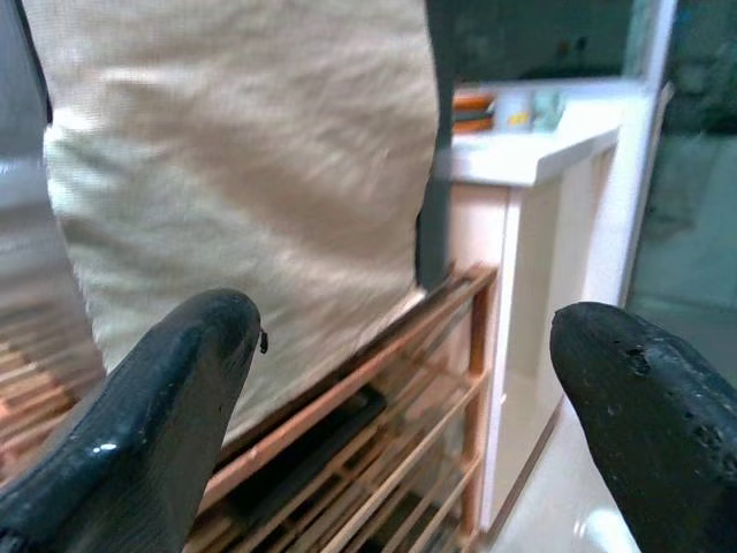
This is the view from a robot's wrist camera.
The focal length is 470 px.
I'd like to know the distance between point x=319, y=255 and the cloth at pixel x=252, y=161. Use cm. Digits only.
10.2
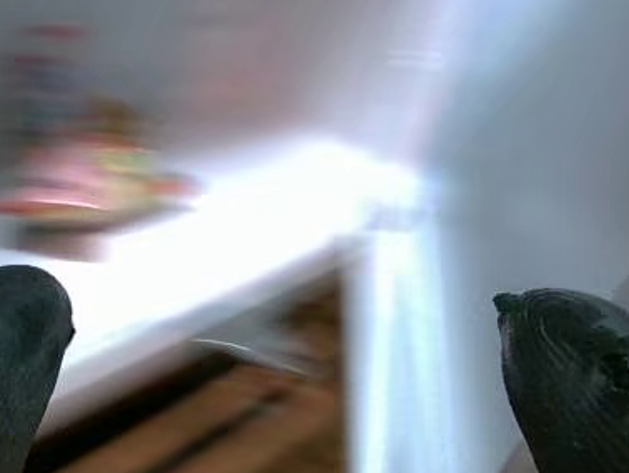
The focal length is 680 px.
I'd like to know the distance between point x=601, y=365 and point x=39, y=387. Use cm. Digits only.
7.0
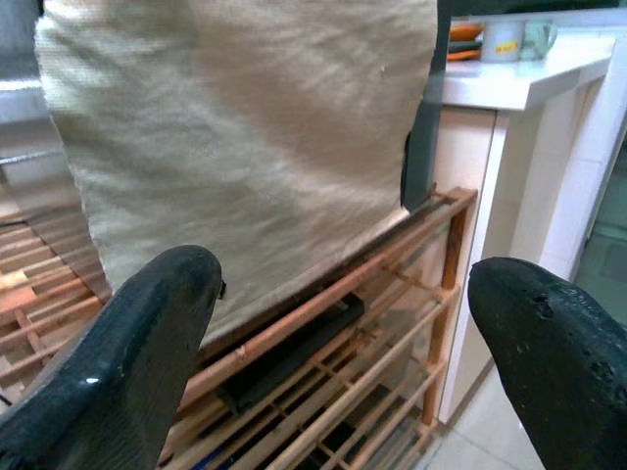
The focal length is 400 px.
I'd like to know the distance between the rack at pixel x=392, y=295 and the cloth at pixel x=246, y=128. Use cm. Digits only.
50.1
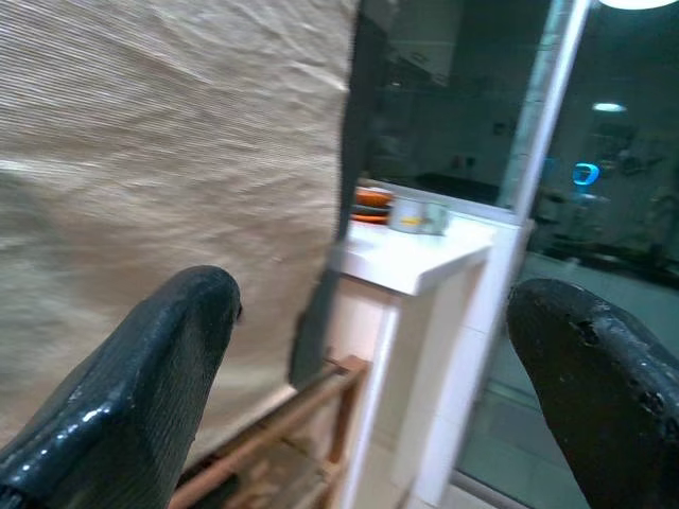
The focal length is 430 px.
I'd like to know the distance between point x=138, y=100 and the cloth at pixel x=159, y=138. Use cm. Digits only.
2.5
